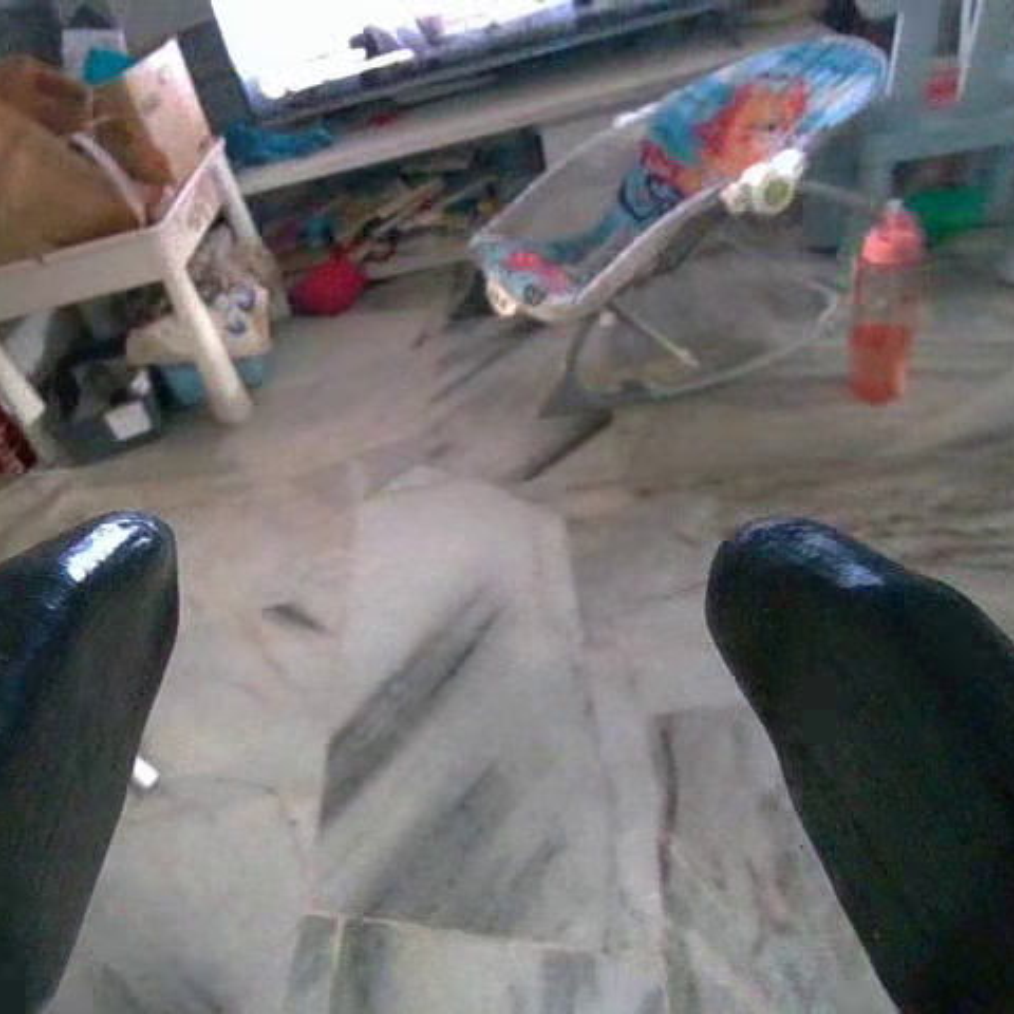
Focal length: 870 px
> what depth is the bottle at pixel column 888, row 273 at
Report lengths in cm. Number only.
110.3
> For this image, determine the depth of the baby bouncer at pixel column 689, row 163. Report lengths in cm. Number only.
145.7
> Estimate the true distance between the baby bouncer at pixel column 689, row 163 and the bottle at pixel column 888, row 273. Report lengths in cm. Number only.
47.3
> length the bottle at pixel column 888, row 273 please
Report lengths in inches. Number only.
11.0
